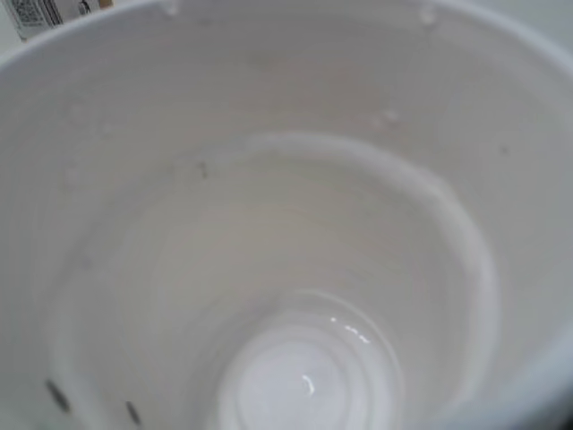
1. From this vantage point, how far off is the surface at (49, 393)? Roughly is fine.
6 cm.
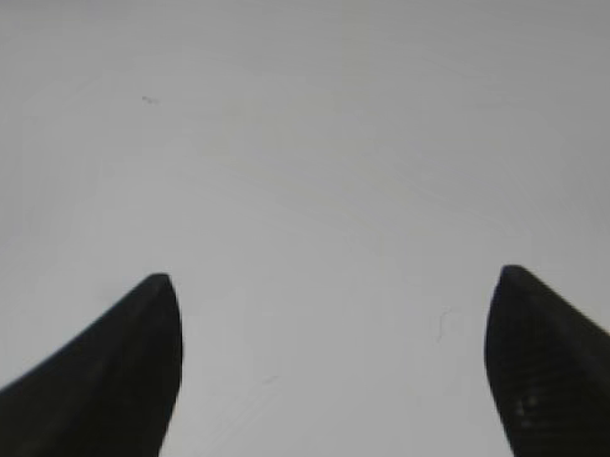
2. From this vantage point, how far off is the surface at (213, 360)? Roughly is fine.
33 cm.
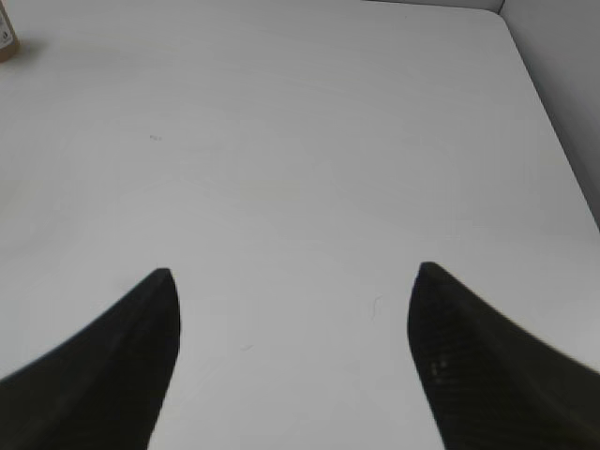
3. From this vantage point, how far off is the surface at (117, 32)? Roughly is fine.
54 cm.
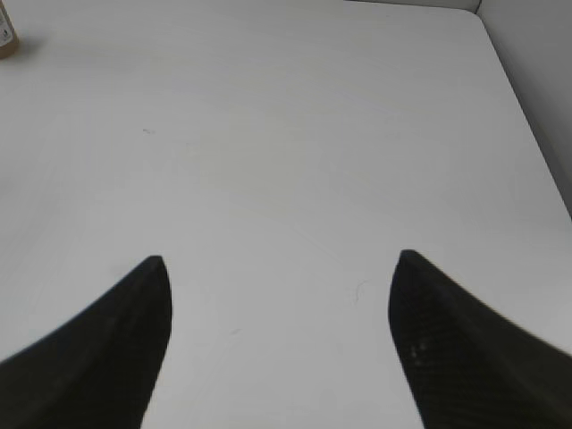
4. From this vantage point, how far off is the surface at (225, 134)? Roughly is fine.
44 cm.
